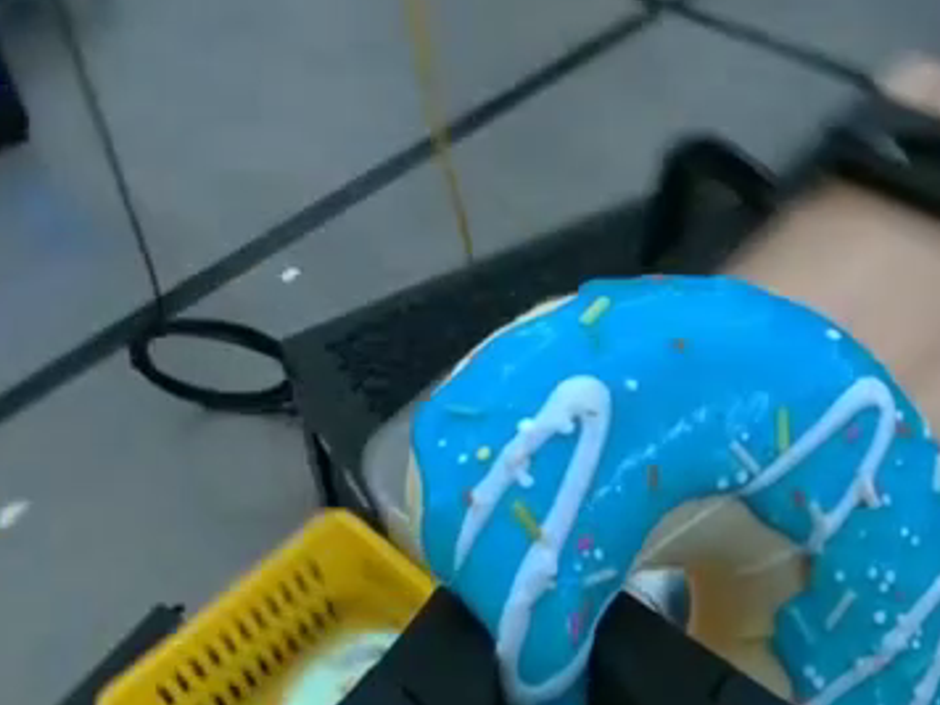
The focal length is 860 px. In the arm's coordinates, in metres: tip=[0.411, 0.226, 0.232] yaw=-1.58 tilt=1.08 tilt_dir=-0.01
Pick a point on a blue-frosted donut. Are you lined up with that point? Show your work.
Blue-frosted donut: pixel (679, 392)
Where the gripper would land if it went straight down: (516, 592)
Error right in the picture ~ 0.016 m
Error up in the picture ~ 0.004 m
Picture right, in the arm's axes = (cos(yaw), sin(yaw)) = (cos(-1.58), sin(-1.58)) = (-0.009, -1.000)
Picture up, in the arm's axes = (-sin(yaw), cos(yaw)) = (1.000, -0.009)
Move = error right * picture right + error up * picture up = 0.016 * (-0.009, -1.000) + 0.004 * (1.000, -0.009) = (0.004, -0.016) m
Target = tip + move = (0.411, 0.226) + (0.004, -0.016) = (0.415, 0.210) m
Distance to move = sqrt(0.004**2 + (-0.016)**2) = 0.016 m
Lined up (within 0.02 m)? 0.016 < 0.02, so yes
